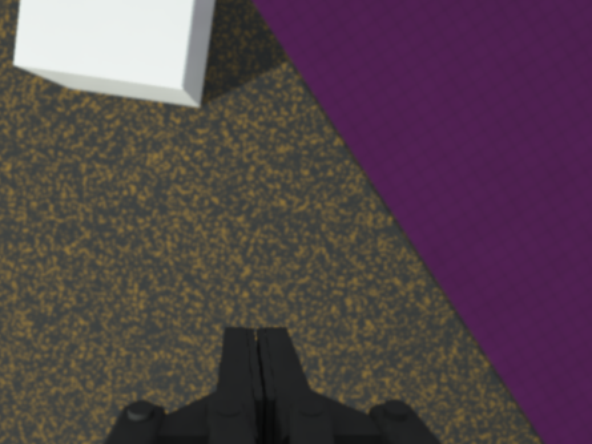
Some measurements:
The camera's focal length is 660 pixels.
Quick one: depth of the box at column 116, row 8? ~0.23 meters
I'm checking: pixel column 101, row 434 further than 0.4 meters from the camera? Nope
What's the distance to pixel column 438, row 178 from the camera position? ~1.24 meters
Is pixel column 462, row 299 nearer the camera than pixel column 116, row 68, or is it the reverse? Pixel column 116, row 68
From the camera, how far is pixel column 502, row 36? ~1.22 meters
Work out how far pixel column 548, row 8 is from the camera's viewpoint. ~1.22 meters
